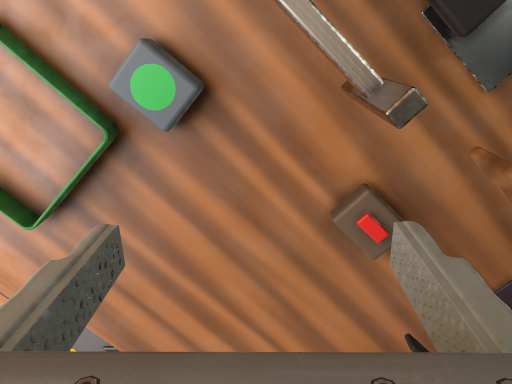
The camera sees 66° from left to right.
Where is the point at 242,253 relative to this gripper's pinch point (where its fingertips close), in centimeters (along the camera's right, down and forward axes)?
(-1.3, 4.0, 23.0)

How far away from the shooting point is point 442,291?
0.113 meters

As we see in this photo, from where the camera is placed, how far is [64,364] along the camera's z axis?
0.072 meters

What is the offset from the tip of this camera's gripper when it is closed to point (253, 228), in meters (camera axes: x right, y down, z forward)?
(-0.002, 0.014, 0.220)

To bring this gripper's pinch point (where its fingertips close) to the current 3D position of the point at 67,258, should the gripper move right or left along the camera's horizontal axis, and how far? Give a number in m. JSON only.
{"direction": "left", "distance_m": 0.064}

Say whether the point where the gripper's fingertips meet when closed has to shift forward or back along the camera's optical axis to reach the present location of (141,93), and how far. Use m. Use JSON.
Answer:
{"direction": "forward", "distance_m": 0.149}

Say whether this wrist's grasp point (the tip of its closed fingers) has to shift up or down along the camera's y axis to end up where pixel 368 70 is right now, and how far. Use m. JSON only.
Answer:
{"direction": "up", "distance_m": 0.088}

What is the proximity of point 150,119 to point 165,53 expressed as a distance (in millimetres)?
54

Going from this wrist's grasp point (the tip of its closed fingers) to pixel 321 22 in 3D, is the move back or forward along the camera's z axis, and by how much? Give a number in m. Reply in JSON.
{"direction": "forward", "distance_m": 0.043}

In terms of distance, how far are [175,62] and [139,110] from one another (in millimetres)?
48

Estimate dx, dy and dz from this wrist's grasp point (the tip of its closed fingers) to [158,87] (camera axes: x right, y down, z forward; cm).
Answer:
(-7.7, -10.4, 14.7)

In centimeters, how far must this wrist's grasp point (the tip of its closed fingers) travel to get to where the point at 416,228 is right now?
6.3

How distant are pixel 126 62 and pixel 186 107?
0.056 m

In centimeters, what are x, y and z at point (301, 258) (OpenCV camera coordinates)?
(4.6, 6.7, 39.3)

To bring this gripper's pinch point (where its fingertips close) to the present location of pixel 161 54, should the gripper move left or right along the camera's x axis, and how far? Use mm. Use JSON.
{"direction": "left", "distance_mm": 73}

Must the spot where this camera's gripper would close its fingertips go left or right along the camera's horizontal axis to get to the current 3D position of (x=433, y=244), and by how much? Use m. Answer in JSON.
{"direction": "right", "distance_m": 0.063}

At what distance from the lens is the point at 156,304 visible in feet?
1.369

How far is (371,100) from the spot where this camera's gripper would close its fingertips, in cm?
10.6

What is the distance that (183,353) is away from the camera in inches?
2.90

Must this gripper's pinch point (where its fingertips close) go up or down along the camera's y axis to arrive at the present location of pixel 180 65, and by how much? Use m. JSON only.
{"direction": "up", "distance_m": 0.124}
